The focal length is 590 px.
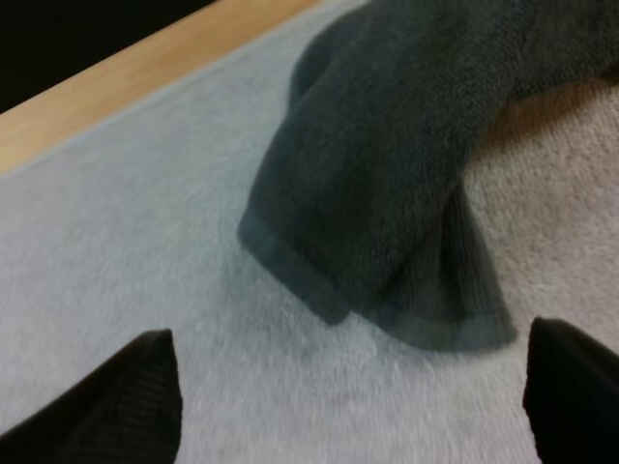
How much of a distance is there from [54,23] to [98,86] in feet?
0.213

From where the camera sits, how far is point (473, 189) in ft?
0.869

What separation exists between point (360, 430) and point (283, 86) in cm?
17.7

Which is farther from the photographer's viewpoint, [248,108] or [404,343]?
[248,108]

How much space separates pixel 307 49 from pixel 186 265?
129mm

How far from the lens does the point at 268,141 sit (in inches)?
12.12

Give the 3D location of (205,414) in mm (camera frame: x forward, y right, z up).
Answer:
(284, -53, -83)

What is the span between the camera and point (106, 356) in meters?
0.312

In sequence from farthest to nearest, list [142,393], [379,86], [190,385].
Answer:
[190,385], [379,86], [142,393]

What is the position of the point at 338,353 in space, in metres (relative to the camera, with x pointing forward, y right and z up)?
(0.268, 0.010, -0.051)

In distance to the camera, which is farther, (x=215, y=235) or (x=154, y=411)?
(x=215, y=235)

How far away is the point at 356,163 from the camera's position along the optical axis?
0.231m

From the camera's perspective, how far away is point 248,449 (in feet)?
0.894

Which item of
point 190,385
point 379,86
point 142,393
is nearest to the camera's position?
point 142,393

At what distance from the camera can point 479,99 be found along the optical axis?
22.4 cm

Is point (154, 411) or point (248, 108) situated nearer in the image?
point (154, 411)

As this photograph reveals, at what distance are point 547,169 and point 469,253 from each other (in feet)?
0.164

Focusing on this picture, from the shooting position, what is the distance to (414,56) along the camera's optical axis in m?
0.229

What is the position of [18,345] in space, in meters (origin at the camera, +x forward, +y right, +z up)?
(0.334, -0.167, -0.059)

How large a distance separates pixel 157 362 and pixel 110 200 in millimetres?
254

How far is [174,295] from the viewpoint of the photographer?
306mm

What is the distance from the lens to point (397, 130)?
0.227m

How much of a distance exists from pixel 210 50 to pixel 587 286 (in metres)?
0.232
